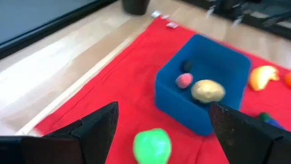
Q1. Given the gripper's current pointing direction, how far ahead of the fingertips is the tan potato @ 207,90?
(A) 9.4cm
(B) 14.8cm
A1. (B) 14.8cm

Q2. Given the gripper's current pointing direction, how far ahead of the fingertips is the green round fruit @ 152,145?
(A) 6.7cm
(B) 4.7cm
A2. (B) 4.7cm

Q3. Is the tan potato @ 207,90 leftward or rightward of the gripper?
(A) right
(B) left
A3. (A) right

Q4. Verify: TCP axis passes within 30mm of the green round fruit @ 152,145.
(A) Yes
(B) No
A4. (B) No

